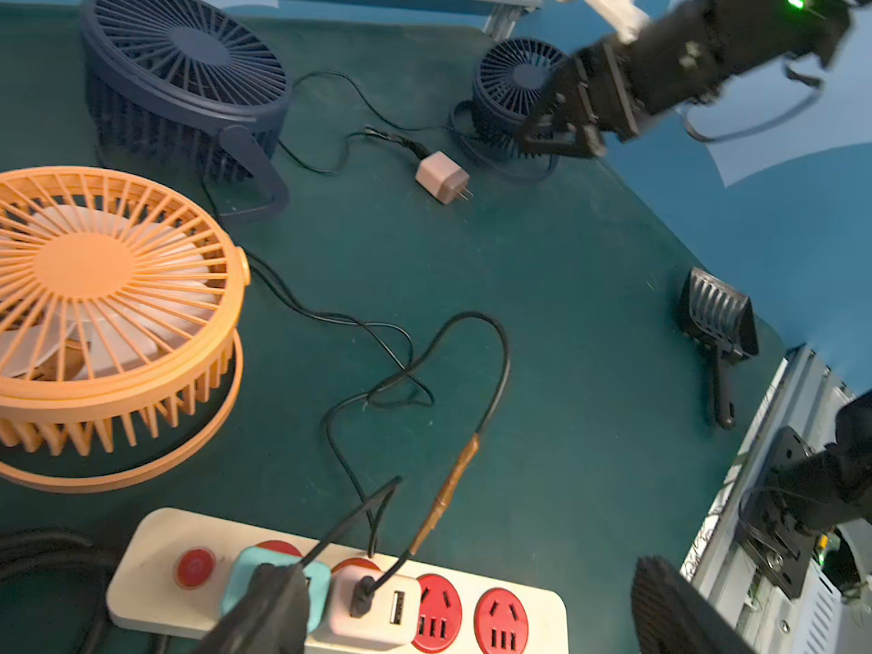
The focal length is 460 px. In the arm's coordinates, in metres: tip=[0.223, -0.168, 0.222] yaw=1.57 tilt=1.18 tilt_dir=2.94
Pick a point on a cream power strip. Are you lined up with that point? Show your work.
Cream power strip: at (524, 625)
Going straight down, the gripper lands at: (328, 627)
Offset right in the image ≈ 0.122 m
Offset up in the image ≈ 0.007 m
Image right, in the arm's axes = (cos(yaw), sin(yaw)) = (cos(1.57), sin(1.57)) = (0.001, 1.000)
Image up, in the arm's axes = (-sin(yaw), cos(yaw)) = (-1.000, 0.001)
Move = offset right × image right + offset up × image up = 0.122 × (0.001, 1.000) + 0.007 × (-1.000, 0.001) = (-0.007, 0.122) m
New position = tip + move = (0.223, -0.168) + (-0.007, 0.122) = (0.216, -0.046) m
Distance to move = √((-0.007)² + 0.122²) = 0.122 m
Lined up (within 0.02 m)? 0.122 ≥ 0.02, so no
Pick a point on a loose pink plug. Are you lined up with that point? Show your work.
Loose pink plug: at (443, 177)
Going straight down, the gripper lands at: (328, 627)
Offset right in the image ≈ 0.057 m
Offset up in the image ≈ 0.364 m
Image right, in the arm's axes = (cos(yaw), sin(yaw)) = (cos(1.57), sin(1.57)) = (0.001, 1.000)
Image up, in the arm's axes = (-sin(yaw), cos(yaw)) = (-1.000, 0.001)
Move = offset right × image right + offset up × image up = 0.057 × (0.001, 1.000) + 0.364 × (-1.000, 0.001) = (-0.364, 0.057) m
New position = tip + move = (0.223, -0.168) + (-0.364, 0.057) = (-0.141, -0.111) m
Distance to move = √((-0.364)² + 0.057²) = 0.368 m
Lined up (within 0.02 m)? 0.368 ≥ 0.02, so no
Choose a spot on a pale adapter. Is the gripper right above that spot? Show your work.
Pale adapter: at (386, 608)
Going straight down, the gripper lands at: (328, 627)
Offset right in the image ≈ 0.027 m
Offset up in the image ≈ 0.009 m
Image right, in the arm's axes = (cos(yaw), sin(yaw)) = (cos(1.57), sin(1.57)) = (0.001, 1.000)
Image up, in the arm's axes = (-sin(yaw), cos(yaw)) = (-1.000, 0.001)
Move = offset right × image right + offset up × image up = 0.027 × (0.001, 1.000) + 0.009 × (-1.000, 0.001) = (-0.009, 0.027) m
New position = tip + move = (0.223, -0.168) + (-0.009, 0.027) = (0.214, -0.141) m
Distance to move = √((-0.009)² + 0.027²) = 0.028 m
Lined up (within 0.02 m)? 0.028 ≥ 0.02, so no
